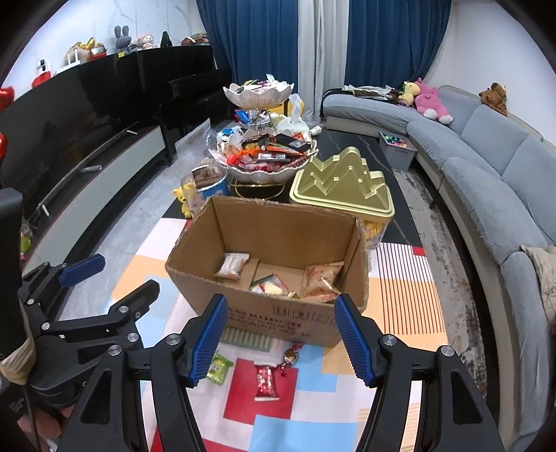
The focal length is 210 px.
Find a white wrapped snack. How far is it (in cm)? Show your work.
Position in the image: (232, 266)
Opposite edges: (226, 278), (238, 252)
Size in the image = sqrt((238 - 226)^2 + (278 - 252)^2) = 29 px
Actual size: about 5.3 cm
Distance = focal length * actual size / size in the image = 210 * 5.3 / 29 = 38.4 cm
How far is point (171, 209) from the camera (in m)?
0.550
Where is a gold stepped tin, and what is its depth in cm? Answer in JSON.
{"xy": [342, 186], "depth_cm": 37.2}
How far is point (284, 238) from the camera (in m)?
0.356
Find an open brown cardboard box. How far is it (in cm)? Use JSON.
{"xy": [278, 264], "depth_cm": 40.8}
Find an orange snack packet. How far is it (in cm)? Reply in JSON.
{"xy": [321, 281], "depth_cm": 32.7}
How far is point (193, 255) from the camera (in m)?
0.299
